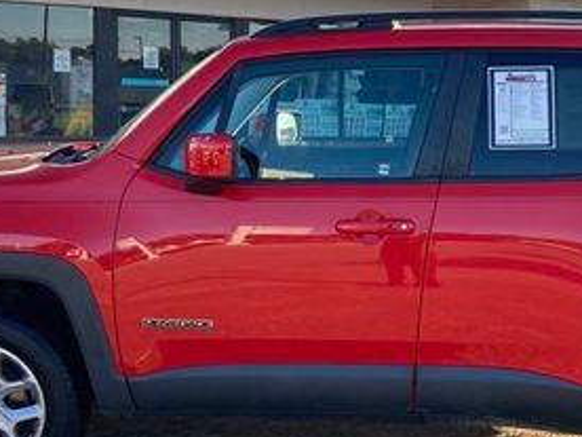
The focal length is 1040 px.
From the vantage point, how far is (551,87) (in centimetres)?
391

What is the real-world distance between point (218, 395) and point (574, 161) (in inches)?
63.8

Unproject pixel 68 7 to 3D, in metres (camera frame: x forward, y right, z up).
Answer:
(13.83, -2.92, 2.78)

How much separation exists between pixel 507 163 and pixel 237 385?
1.33 metres

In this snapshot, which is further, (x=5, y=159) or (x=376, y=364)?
(x=5, y=159)

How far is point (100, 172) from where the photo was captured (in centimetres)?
405

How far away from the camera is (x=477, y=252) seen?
379cm

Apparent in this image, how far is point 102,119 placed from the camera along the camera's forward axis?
14.3 meters

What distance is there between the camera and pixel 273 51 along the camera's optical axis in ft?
13.4

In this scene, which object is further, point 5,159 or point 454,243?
point 5,159

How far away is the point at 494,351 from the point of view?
12.6ft

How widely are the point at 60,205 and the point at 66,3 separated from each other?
1036 cm

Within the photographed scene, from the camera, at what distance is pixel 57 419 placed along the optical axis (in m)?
4.09

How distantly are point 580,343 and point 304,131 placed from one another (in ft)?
4.32

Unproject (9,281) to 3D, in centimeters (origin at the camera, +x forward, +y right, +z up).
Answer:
(414, -110, -25)

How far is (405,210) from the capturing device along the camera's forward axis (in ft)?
12.6

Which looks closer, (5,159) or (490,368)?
(490,368)

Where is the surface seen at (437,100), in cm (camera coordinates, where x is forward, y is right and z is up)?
(396, 57, 46)

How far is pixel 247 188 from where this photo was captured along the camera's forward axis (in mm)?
3955

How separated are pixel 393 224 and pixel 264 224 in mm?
483

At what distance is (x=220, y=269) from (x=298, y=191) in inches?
16.4
